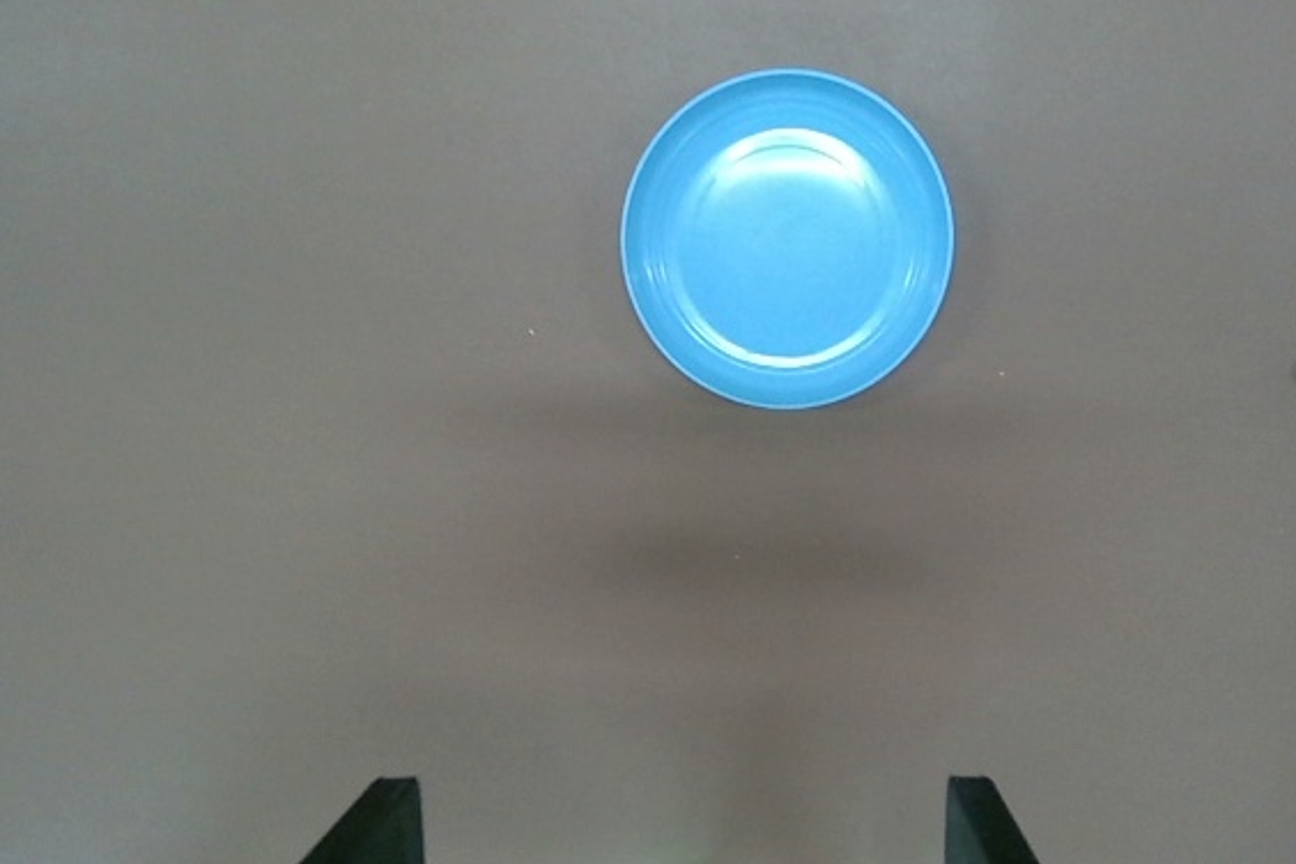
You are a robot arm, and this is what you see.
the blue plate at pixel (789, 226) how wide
~196 millimetres
